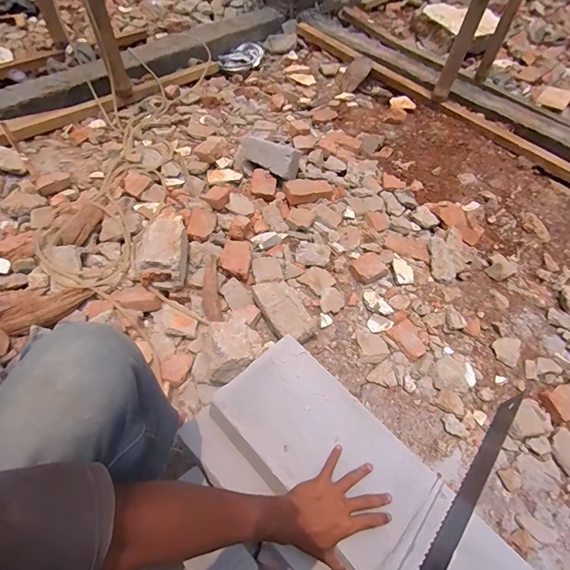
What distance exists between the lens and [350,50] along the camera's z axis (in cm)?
167.0

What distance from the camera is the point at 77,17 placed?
177.0cm

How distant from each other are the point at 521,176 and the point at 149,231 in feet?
4.398

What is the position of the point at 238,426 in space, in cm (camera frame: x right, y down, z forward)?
(-7.7, 23.4, 58.4)

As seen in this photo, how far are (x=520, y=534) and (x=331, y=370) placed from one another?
0.498 meters

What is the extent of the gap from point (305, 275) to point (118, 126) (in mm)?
967

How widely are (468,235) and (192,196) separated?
933 mm

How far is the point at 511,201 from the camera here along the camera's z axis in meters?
1.270

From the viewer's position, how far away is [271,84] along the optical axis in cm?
165.0

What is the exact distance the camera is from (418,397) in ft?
2.847

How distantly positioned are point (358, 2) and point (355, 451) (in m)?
2.482

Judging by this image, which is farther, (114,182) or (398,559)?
(114,182)

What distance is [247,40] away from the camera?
1779mm

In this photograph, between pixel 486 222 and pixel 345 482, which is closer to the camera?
pixel 345 482

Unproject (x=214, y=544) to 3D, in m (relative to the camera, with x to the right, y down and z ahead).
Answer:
(-0.081, 0.296, 0.403)

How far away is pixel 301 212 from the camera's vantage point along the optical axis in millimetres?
1186

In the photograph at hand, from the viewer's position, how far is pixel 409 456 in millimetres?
592

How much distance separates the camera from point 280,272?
1.044m

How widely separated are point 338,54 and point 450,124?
650 mm

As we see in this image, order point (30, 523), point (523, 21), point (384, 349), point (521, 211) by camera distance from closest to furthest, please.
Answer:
point (30, 523) → point (384, 349) → point (521, 211) → point (523, 21)

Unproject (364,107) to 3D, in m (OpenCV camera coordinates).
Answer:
(0.348, -0.780, 1.557)

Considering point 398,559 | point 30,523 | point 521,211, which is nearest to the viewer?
point 30,523

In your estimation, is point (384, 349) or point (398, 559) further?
point (384, 349)
